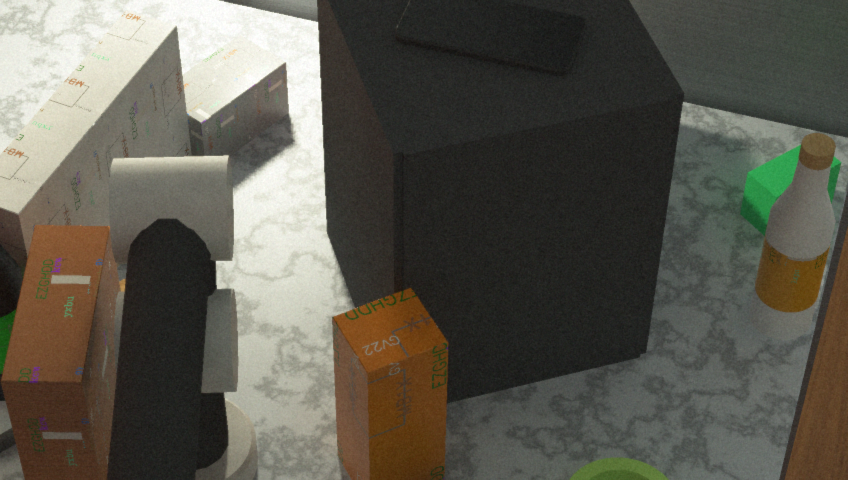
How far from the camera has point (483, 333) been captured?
66.87 inches

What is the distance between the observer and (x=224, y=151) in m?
1.97

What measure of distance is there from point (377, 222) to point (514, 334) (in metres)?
0.18

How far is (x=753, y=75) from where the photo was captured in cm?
199.9

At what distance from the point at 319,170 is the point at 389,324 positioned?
1.416 ft

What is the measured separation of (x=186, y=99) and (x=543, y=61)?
0.50 m

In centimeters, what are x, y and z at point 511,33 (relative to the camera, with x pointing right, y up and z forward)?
(7.4, 17.4, 159.5)

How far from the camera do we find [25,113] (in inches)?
79.59

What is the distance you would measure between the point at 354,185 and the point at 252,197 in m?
0.26

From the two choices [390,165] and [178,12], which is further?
[178,12]

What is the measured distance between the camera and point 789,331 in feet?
5.92

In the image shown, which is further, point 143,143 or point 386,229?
point 143,143

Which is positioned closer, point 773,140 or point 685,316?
point 685,316

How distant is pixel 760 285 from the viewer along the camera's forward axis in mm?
1786

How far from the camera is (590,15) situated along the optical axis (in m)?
1.62

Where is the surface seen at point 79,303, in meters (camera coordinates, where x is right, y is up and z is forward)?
(-0.284, -0.052, 1.556)

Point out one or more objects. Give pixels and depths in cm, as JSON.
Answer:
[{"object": "bottle", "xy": [796, 246], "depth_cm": 171.9}]

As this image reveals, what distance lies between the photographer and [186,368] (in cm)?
147.5
